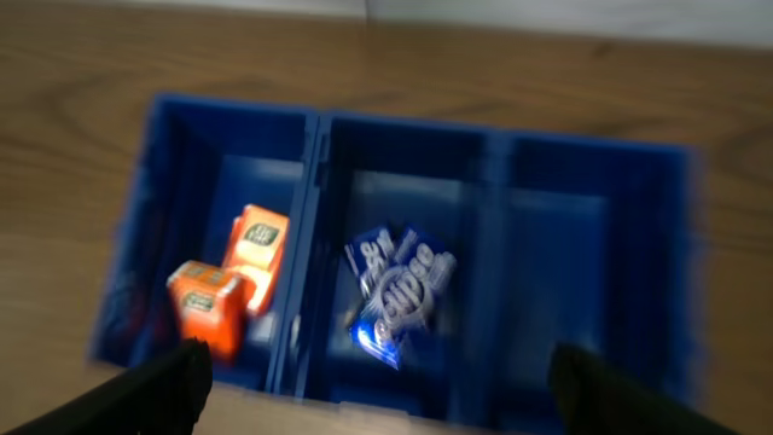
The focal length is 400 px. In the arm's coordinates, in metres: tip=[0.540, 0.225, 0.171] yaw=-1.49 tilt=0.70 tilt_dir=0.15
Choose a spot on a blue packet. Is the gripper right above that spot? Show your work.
Blue packet: at (412, 284)
Going straight down, the gripper lands at: (398, 320)
Error right in the picture ~ 0.008 m
Error up in the picture ~ 0.021 m
Picture right, in the arm's axes = (cos(yaw), sin(yaw)) = (cos(-1.49), sin(-1.49)) = (0.081, -0.997)
Picture up, in the arm's axes = (-sin(yaw), cos(yaw)) = (0.997, 0.081)
Move = error right * picture right + error up * picture up = 0.008 * (0.081, -0.997) + 0.021 * (0.997, 0.081) = (0.022, -0.006) m
New position = tip + move = (0.540, 0.225) + (0.022, -0.006) = (0.562, 0.219) m
Length of the move = sqrt(0.022**2 + (-0.006)**2) = 0.023 m
Lined up (within 0.02 m)? 0.023 >= 0.02, so no
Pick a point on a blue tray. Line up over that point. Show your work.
Blue tray: at (553, 209)
Going straight down, the gripper lands at: (398, 320)
Error right in the picture ~ 0.108 m
Error up in the picture ~ 0.079 m
Picture right, in the arm's axes = (cos(yaw), sin(yaw)) = (cos(-1.49), sin(-1.49)) = (0.081, -0.997)
Picture up, in the arm's axes = (-sin(yaw), cos(yaw)) = (0.997, 0.081)
Move = error right * picture right + error up * picture up = 0.108 * (0.081, -0.997) + 0.079 * (0.997, 0.081) = (0.088, -0.101) m
New position = tip + move = (0.540, 0.225) + (0.088, -0.101) = (0.628, 0.124) m
Length of the move = sqrt(0.088**2 + (-0.101)**2) = 0.134 m
Lined up to begin with (within 0.02 m)? 0.134 >= 0.02, so no
